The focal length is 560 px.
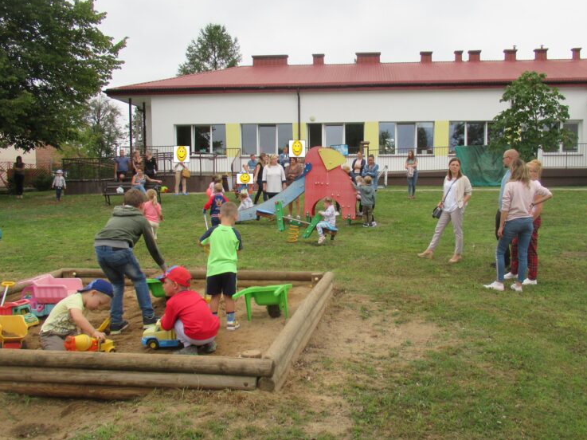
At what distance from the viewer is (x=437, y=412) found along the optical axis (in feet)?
13.5

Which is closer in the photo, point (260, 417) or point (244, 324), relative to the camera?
point (260, 417)

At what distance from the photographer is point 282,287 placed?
6253mm

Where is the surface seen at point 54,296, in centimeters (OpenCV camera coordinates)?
(-281, 90, 668)

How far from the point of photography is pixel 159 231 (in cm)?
1389

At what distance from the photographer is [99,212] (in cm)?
1836

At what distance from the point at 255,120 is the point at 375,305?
23.6 m

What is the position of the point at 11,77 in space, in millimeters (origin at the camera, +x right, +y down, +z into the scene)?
(-10985, -5551, 22203)

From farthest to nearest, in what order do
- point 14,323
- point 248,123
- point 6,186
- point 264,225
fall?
point 6,186 > point 248,123 > point 264,225 > point 14,323

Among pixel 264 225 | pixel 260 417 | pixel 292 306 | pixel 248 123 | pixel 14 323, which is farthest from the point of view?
pixel 248 123

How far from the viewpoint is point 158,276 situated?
7658 millimetres

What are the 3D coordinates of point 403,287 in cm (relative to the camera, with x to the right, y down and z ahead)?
(160, 98, 803)

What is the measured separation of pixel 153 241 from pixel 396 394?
3.41 m

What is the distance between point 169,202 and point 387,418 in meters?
17.2

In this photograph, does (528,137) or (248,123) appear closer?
(528,137)

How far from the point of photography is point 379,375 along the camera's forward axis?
4.83 m

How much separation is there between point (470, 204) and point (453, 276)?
10783 millimetres

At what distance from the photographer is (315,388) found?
4.54 meters

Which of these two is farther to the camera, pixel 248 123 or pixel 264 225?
pixel 248 123

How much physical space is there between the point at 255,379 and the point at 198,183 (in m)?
22.2

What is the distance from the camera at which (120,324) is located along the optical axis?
616 cm

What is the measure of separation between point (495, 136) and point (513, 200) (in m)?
17.8

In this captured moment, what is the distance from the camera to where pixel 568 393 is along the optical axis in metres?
4.45
